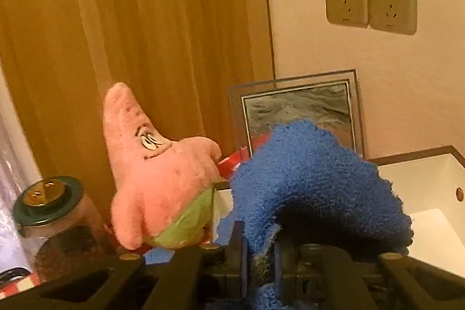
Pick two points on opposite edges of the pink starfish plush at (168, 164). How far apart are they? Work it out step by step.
Actual size ≈ 15.6 cm
Edge pixels: (111, 166), (216, 164)
Size in pixels = √((216 - 111)² + (166 - 164)²) = 105 px
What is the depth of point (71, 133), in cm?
48.7
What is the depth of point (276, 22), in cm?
71.6
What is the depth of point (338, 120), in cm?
61.9
